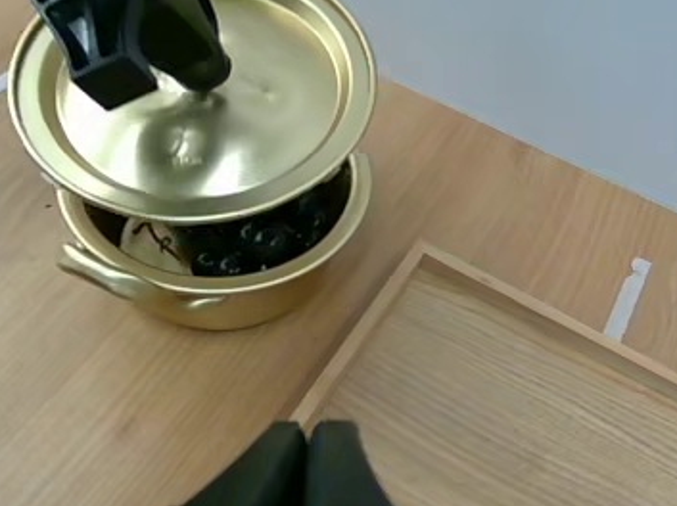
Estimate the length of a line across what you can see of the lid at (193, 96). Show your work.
Physical size ≈ 16.8 cm
Opposite edges: (36, 160), (359, 29)
Apparent size = sqrt((359 - 36)^2 + (160 - 29)^2) = 349 px
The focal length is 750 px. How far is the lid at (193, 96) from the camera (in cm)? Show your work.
Distance from the camera = focal length * physical size / apparent size = 750 * 16.8 / 349 = 36.1 cm
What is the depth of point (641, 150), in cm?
50.6
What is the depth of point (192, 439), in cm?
37.9
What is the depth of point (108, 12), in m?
0.244
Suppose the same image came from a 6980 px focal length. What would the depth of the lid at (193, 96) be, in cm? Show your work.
Distance from the camera = focal length * physical size / apparent size = 6980 * 16.8 / 349 = 336.0 cm
